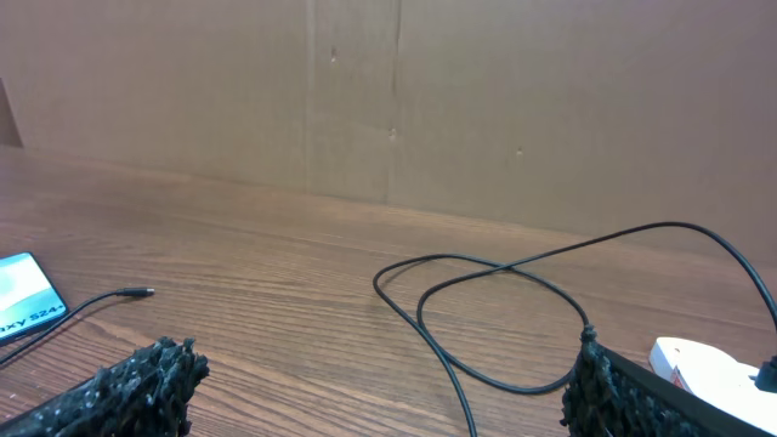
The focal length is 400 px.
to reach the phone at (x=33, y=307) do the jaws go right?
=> no
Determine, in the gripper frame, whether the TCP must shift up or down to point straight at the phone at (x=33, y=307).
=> down
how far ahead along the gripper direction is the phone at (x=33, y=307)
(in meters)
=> 0.225
